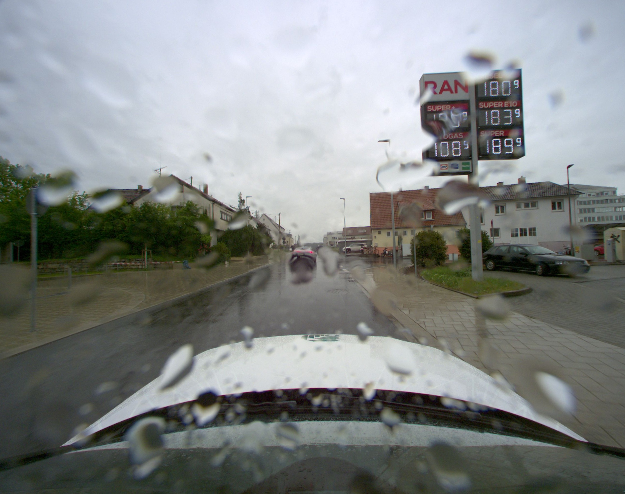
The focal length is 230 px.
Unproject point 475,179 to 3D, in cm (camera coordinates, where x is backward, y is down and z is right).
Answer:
(-824, -229, 558)

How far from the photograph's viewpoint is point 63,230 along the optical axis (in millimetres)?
22025

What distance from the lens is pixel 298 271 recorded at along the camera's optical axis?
2047 centimetres

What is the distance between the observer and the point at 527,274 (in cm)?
1086

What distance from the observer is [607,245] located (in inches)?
567

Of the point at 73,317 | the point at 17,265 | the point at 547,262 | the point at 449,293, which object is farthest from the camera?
the point at 17,265

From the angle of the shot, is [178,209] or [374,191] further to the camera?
[178,209]

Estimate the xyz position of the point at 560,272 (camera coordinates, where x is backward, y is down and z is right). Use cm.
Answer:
(-975, 109, 1016)

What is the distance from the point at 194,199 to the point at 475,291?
90.6ft

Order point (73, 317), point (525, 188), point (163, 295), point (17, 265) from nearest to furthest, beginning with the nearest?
point (73, 317) → point (163, 295) → point (17, 265) → point (525, 188)

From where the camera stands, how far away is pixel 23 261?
2174 centimetres

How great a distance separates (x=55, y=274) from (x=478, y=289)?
30.6m

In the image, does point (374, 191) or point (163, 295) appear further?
point (374, 191)

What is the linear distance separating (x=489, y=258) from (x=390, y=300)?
10245mm

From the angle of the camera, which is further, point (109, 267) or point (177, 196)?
point (177, 196)

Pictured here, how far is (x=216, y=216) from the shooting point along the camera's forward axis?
28.2m

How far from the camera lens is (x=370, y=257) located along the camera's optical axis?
3149cm

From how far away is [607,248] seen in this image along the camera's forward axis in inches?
567

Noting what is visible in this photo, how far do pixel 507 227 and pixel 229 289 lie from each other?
3465cm

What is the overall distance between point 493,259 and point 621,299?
7510 millimetres

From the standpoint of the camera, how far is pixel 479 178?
8277 millimetres

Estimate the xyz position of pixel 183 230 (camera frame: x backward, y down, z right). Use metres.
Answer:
(-21.79, -1.42, -12.43)

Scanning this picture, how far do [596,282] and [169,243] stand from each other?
2749 cm
